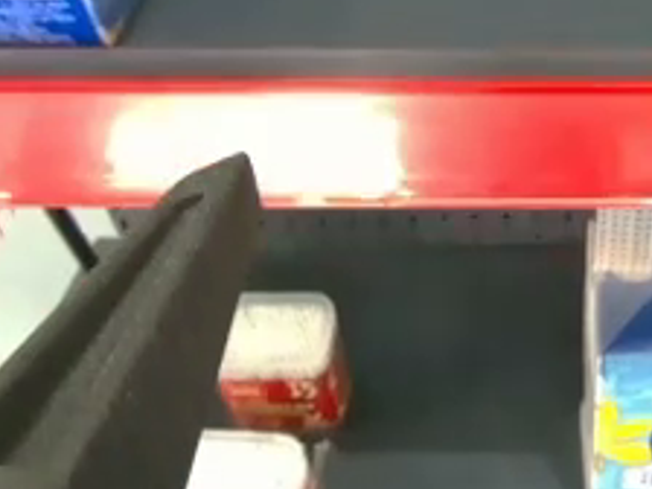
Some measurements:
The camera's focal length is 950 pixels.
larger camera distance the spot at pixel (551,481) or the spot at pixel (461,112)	spot at pixel (551,481)
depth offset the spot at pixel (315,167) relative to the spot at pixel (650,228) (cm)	-17
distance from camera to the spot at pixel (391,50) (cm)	29
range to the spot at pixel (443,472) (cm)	66
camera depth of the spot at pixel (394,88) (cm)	28
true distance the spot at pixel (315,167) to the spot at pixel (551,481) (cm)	42
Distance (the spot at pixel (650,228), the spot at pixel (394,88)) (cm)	23
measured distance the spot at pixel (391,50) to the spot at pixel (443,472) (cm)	43
